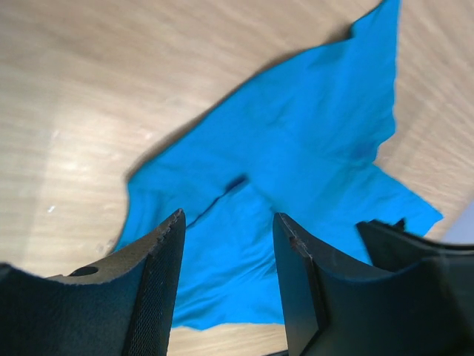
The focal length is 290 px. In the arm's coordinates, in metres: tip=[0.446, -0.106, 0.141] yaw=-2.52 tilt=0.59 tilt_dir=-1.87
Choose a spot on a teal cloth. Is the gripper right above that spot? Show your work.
Teal cloth: at (289, 146)
Spot straight below the gripper: (161, 133)
Offset right in the image ~ 0.134 m
Offset up in the image ~ -0.038 m
Image right, in the arm's axes = (cos(yaw), sin(yaw)) = (cos(-2.52), sin(-2.52)) = (-0.813, -0.582)
Image up, in the arm's axes = (-sin(yaw), cos(yaw)) = (0.582, -0.813)
Move = offset right * image right + offset up * image up = 0.134 * (-0.813, -0.582) + (-0.038) * (0.582, -0.813) = (-0.131, -0.047) m
Target = tip + move = (0.446, -0.106) + (-0.131, -0.047) = (0.315, -0.153) m
Length of the move = sqrt((-0.131)**2 + (-0.047)**2) = 0.139 m
Lined up (within 0.02 m)? 0.139 >= 0.02, so no
